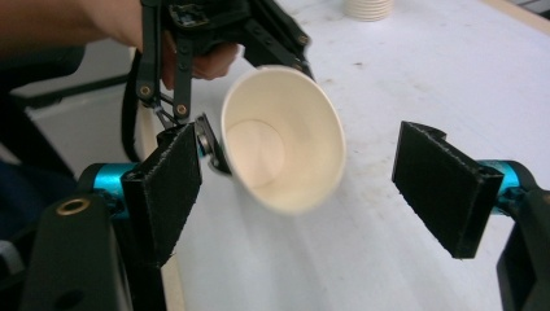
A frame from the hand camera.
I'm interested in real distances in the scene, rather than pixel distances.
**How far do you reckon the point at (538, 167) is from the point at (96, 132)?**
I get 1414 mm.

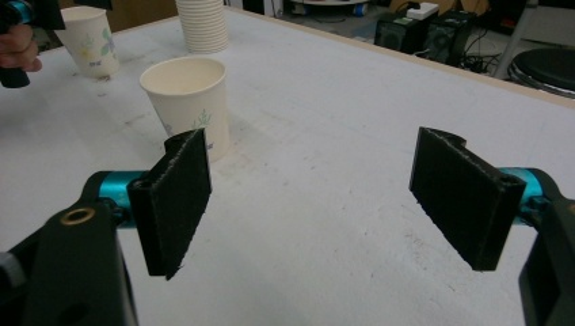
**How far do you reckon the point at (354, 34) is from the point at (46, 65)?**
I get 2329 mm.

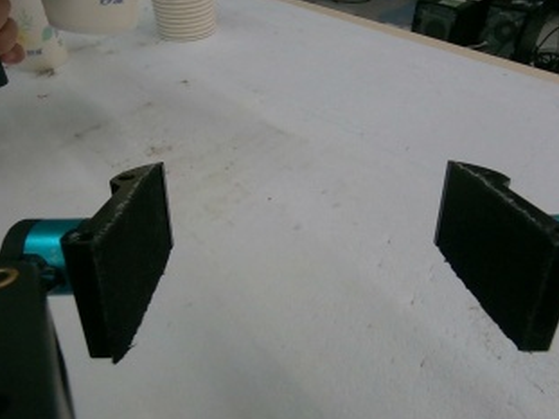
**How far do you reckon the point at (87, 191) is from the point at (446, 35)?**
I get 1509 mm.

